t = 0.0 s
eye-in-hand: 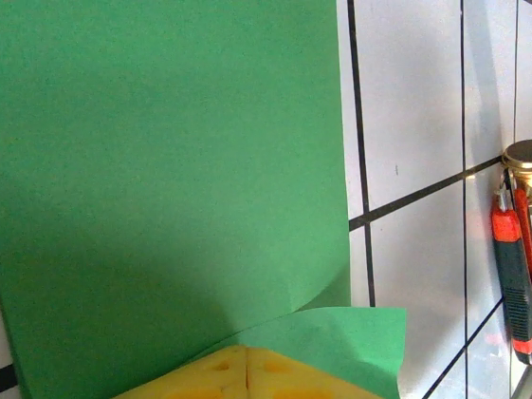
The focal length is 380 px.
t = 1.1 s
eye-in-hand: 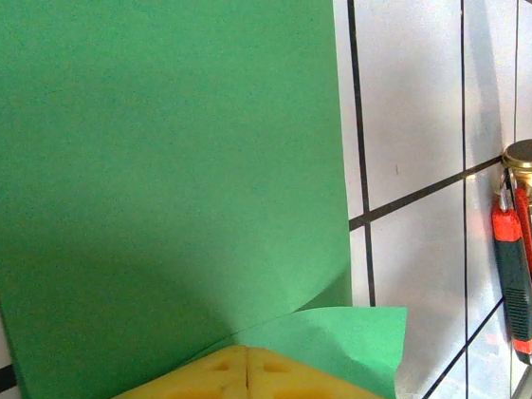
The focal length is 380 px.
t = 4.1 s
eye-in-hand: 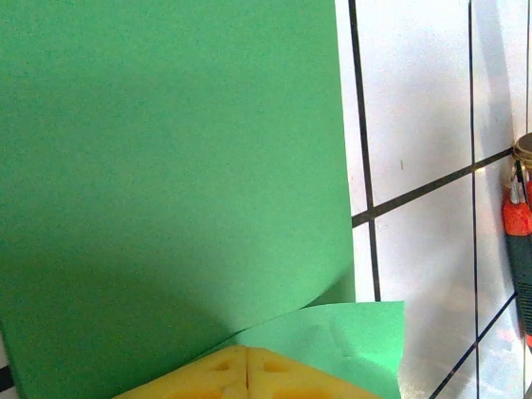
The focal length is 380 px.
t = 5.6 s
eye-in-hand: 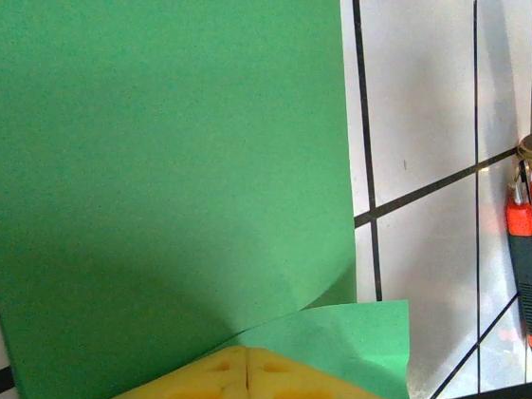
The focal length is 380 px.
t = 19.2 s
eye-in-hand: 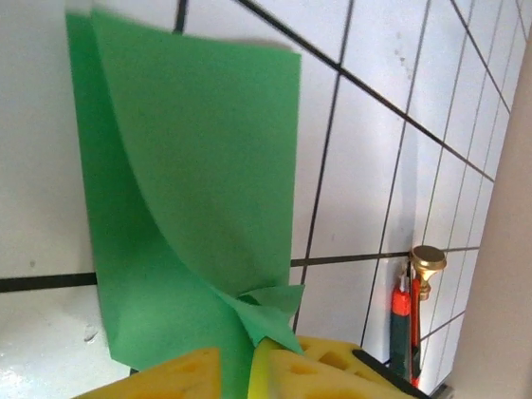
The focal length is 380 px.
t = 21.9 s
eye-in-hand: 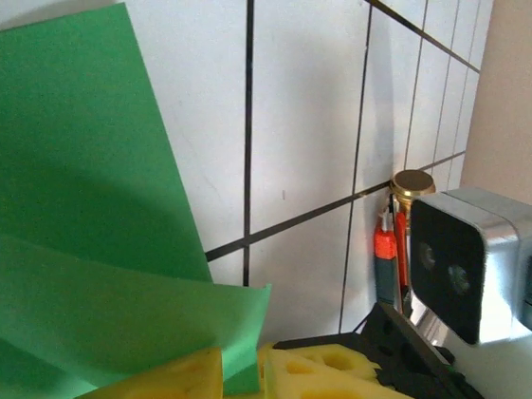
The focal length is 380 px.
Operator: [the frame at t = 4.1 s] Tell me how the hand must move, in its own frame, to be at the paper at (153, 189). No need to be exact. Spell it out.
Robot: Two centimetres to the left / five centimetres up / zero centimetres forward
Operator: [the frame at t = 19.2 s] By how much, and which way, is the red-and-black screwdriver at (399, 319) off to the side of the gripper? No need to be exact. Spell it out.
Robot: Thirteen centimetres to the right
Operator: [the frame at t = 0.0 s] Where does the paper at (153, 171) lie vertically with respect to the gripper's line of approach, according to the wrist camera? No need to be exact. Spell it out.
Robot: Five centimetres up
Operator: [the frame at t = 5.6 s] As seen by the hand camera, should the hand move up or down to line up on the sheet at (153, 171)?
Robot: Up
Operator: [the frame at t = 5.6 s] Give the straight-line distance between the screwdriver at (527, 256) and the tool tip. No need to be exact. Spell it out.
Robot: Twenty-three centimetres
